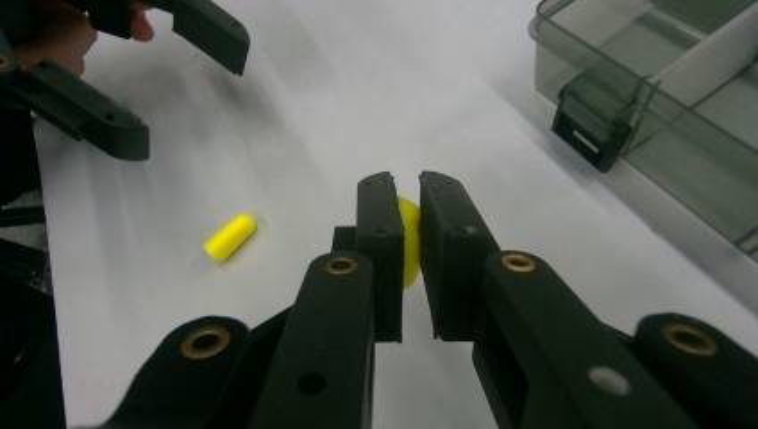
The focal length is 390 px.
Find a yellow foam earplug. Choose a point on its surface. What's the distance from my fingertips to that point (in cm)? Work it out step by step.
Where the fingertips would meet: pixel (409, 236), depth ≈ 11.2 cm
Yellow foam earplug: pixel (224, 242), depth ≈ 17.6 cm
Forward = object depth - fingertip depth = 17.6 - 11.2 = 6.4 cm
Right of the fingertips ≈ -7.9 cm
Down from the fingertips ≈ 0.6 cm
Distance = √(forward² + right² + down²) = √(6.4² + (-7.9)² + 0.6²) = 10.2 cm
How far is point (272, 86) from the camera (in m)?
0.225
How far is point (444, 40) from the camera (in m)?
0.200
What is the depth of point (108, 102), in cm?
14.0
